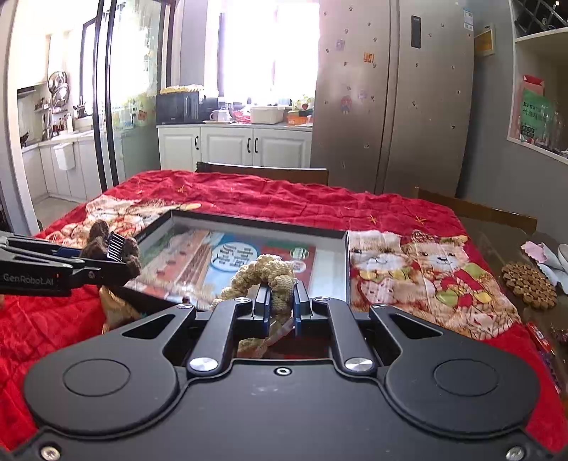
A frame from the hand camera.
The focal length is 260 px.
The point at (110, 62) is at a depth of 1.34 meters.
The real-world distance between the point at (196, 243) and the point at (185, 77) is approximately 2.33 meters.
The range from the camera to the point at (218, 145) is 1.93 meters.
The distance from the point at (430, 88) to the point at (212, 115) is 1.61 meters.
